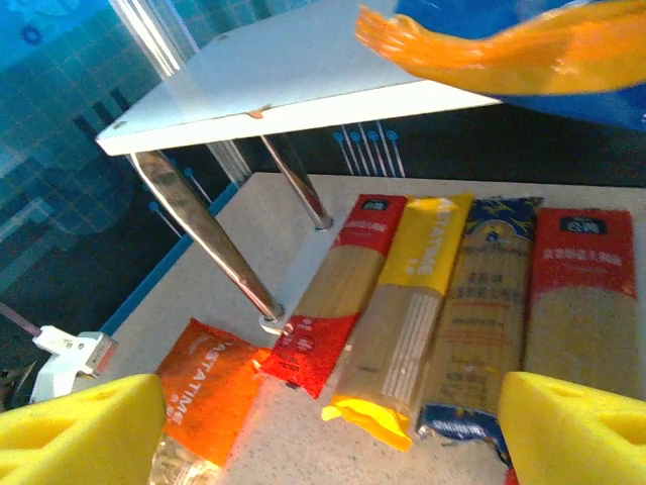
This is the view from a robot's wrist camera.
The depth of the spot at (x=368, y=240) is 0.49 meters.
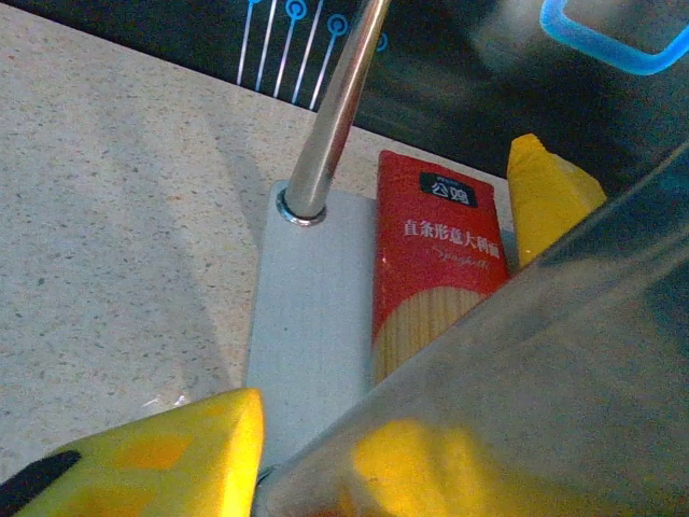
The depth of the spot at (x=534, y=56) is 0.36 meters.
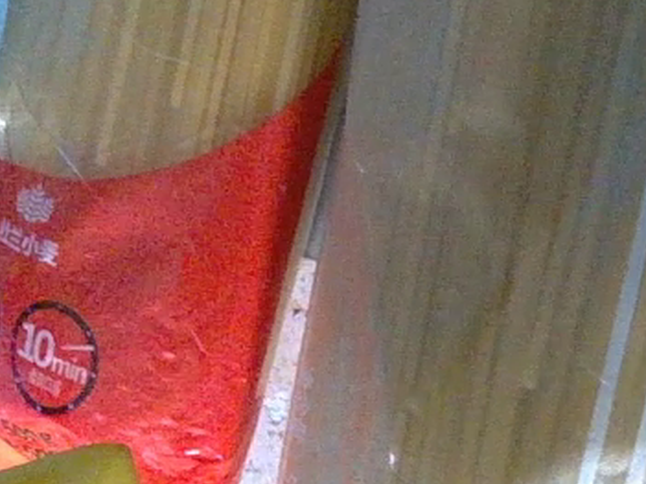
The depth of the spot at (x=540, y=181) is 0.09 meters.
